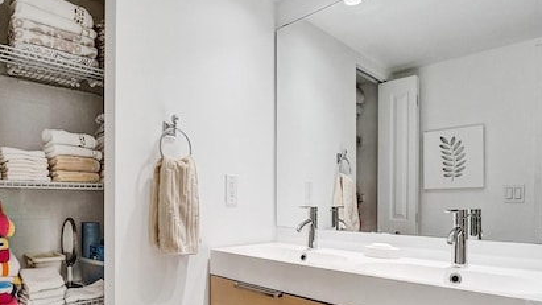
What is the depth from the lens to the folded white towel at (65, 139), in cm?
146.6
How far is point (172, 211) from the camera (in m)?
1.44
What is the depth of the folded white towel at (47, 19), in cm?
138.1
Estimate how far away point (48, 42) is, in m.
1.40
